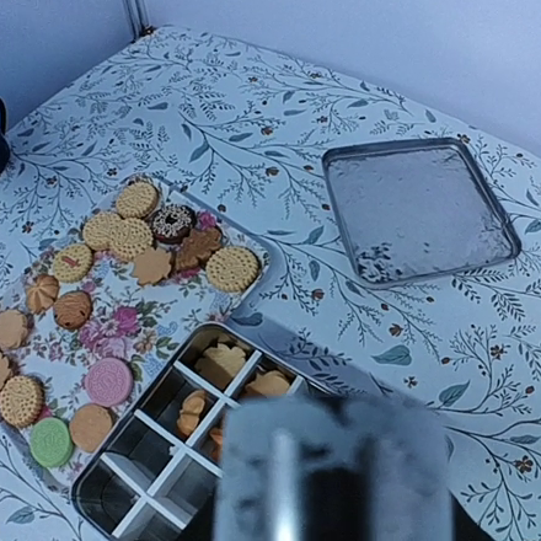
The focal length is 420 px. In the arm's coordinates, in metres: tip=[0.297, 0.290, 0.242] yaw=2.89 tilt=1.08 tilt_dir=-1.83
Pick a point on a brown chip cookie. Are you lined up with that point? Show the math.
Brown chip cookie: at (202, 242)
Where the gripper would land if it went straight down: (321, 495)
Gap right in the picture: about -0.113 m
Gap up in the picture: about 0.224 m
Picture right, in the arm's axes = (cos(yaw), sin(yaw)) = (cos(2.89), sin(2.89)) = (-0.969, 0.249)
Picture up, in the arm's axes = (-sin(yaw), cos(yaw)) = (-0.249, -0.969)
Move = gap right * picture right + gap up * picture up = -0.113 * (-0.969, 0.249) + 0.224 * (-0.249, -0.969) = (0.054, -0.245) m
New position = tip + move = (0.297, 0.290) + (0.054, -0.245) = (0.351, 0.045) m
Distance to move = sqrt(0.054^2 + (-0.245)^2) = 0.251 m
Lined up (within 0.02 m)? 0.251 >= 0.02, so no
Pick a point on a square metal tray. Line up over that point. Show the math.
Square metal tray: at (417, 209)
Where the gripper would land if it went straight down: (321, 495)
Gap right in the picture: about 0.104 m
Gap up in the picture: about 0.277 m
Picture right, in the arm's axes = (cos(yaw), sin(yaw)) = (cos(2.89), sin(2.89)) = (-0.969, 0.249)
Picture up, in the arm's axes = (-sin(yaw), cos(yaw)) = (-0.249, -0.969)
Move = gap right * picture right + gap up * picture up = 0.104 * (-0.969, 0.249) + 0.277 * (-0.249, -0.969) = (-0.170, -0.243) m
New position = tip + move = (0.297, 0.290) + (-0.170, -0.243) = (0.127, 0.047) m
Distance to move = sqrt((-0.170)^2 + (-0.243)^2) = 0.297 m
Lined up before moving (within 0.02 m)? 0.297 >= 0.02, so no
